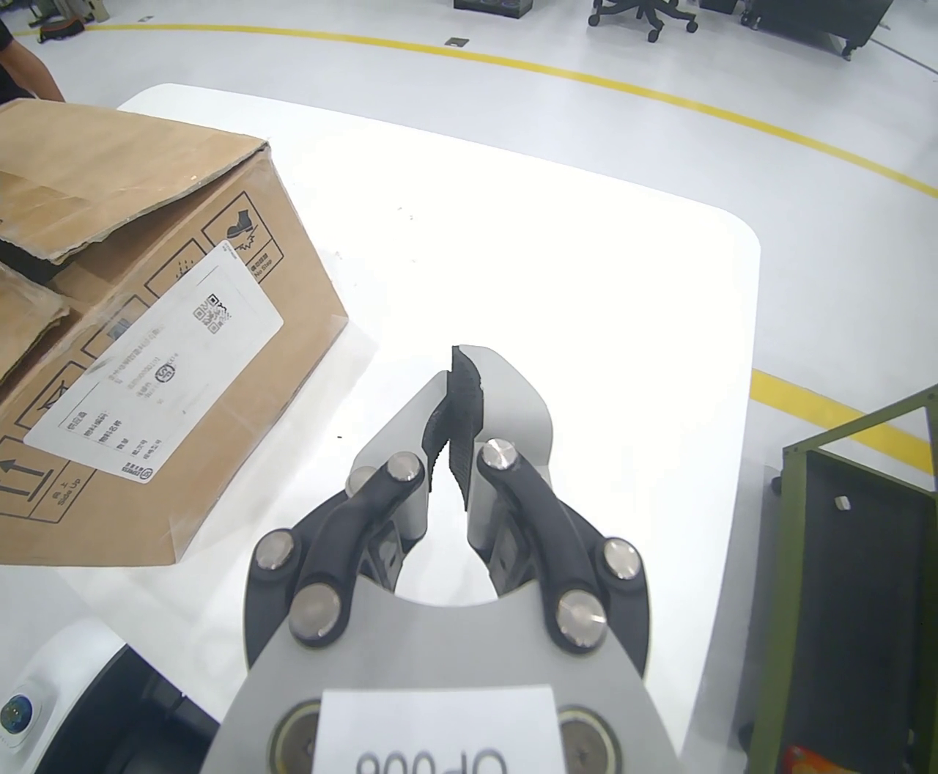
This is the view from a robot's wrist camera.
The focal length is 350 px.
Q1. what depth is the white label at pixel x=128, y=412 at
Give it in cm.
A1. Around 17.6 centimetres.

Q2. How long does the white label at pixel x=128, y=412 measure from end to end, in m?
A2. close to 0.128 metres

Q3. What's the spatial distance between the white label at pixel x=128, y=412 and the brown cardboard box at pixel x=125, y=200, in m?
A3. About 0.105 metres apart.

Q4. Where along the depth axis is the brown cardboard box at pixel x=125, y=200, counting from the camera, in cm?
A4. The camera is 16.1 centimetres from the brown cardboard box at pixel x=125, y=200.

